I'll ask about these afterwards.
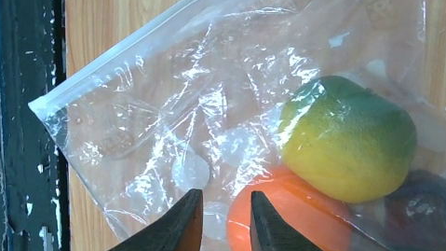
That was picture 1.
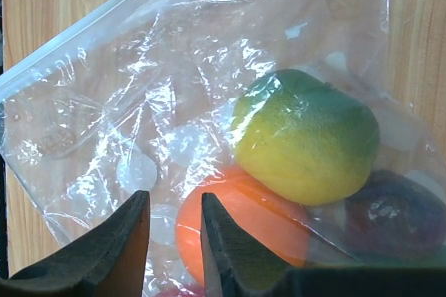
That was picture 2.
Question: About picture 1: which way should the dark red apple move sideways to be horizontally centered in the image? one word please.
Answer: Left

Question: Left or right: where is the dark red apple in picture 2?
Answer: Right

